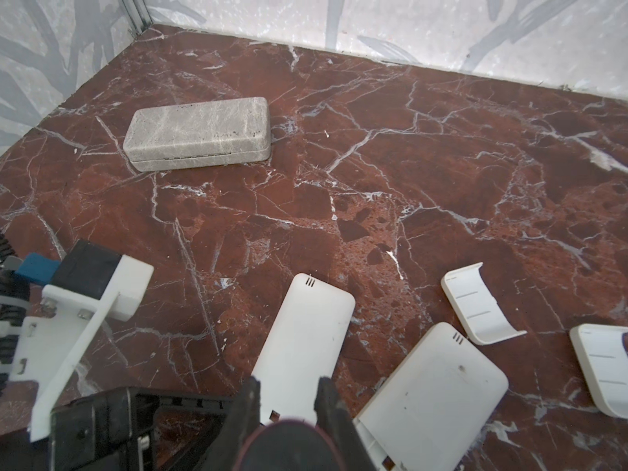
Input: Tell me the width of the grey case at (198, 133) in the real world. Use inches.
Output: 2.8 in.
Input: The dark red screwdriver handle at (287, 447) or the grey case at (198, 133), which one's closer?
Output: The dark red screwdriver handle.
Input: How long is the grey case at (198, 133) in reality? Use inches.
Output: 6.4 in.
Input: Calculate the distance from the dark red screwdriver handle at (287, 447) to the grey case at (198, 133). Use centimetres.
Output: 28.8 cm.
